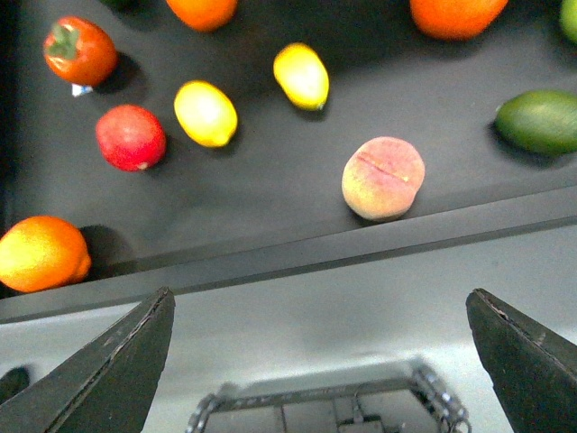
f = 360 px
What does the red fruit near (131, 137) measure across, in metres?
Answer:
0.077 meters.
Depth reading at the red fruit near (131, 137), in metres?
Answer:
0.412 meters.
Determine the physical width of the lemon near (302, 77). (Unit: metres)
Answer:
0.055 meters.
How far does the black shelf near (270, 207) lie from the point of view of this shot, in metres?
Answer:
0.430 meters.
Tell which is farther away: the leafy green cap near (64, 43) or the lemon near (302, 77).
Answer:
The leafy green cap.
